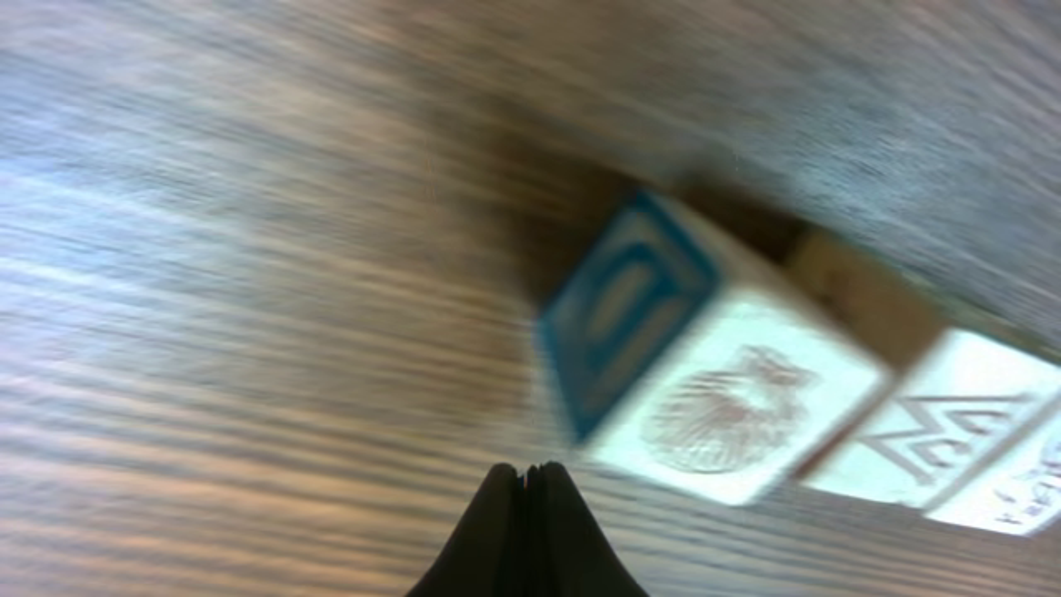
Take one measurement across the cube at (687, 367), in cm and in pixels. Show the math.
True size: about 4.1 cm
Edges: (577, 270), (796, 464)
Apparent size = sqrt((796 - 577)^2 + (464 - 270)^2) = 293 px
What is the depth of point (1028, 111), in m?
0.084
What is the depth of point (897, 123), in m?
0.081
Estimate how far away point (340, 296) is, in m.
0.083
